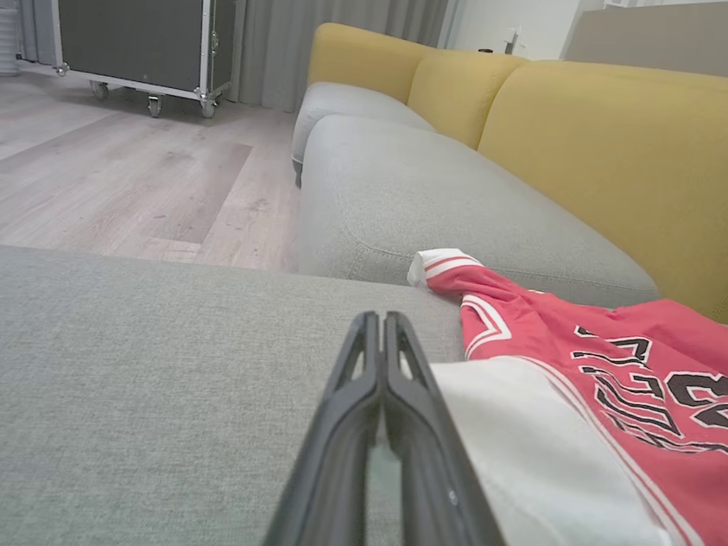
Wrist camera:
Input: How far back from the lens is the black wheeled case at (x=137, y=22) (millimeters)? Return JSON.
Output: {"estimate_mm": 2057}
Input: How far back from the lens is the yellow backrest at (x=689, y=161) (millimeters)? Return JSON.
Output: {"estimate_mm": 706}
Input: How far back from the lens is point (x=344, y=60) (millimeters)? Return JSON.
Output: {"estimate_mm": 2494}
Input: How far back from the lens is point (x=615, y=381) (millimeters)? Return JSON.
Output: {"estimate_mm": 289}
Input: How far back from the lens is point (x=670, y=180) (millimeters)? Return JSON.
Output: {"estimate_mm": 738}
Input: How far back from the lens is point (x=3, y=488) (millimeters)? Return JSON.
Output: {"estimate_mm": 156}
